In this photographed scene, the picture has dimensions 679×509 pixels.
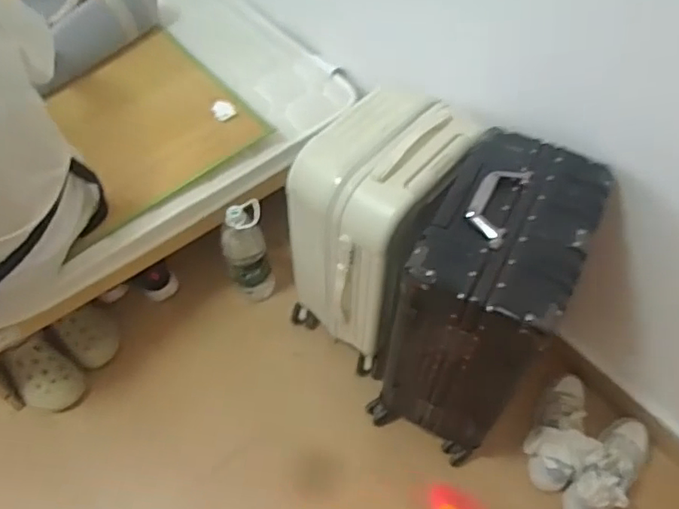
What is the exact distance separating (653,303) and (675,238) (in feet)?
0.532

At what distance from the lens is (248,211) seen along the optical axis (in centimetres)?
139.8

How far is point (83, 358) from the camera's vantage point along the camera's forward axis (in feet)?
5.024

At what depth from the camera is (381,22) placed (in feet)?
4.848

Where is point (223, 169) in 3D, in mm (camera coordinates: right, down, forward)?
(-290, -214, 1451)

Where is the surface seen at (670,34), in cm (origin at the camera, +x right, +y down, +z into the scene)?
(64.3, -42.8, 112.6)

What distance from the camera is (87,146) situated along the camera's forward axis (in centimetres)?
141.7

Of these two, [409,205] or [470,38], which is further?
[470,38]

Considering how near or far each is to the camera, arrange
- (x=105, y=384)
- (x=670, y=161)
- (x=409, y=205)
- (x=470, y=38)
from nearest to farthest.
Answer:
(x=409, y=205)
(x=670, y=161)
(x=470, y=38)
(x=105, y=384)

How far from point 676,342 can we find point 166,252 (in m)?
1.180

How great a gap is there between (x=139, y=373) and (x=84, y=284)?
404 mm

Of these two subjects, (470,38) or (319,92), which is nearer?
(470,38)

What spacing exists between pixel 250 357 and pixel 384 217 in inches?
29.40

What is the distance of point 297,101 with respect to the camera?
1.576m

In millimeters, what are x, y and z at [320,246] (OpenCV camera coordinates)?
(-41, -17, 1239)

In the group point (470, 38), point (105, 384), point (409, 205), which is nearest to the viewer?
point (409, 205)

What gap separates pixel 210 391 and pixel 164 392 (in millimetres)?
124

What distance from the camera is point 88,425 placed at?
1518 millimetres

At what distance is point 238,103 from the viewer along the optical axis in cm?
151.5

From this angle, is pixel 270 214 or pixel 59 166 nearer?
pixel 59 166

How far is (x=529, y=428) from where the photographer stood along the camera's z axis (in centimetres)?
140.6

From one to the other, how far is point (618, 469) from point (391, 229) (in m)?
0.789

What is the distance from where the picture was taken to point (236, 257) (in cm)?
149.6
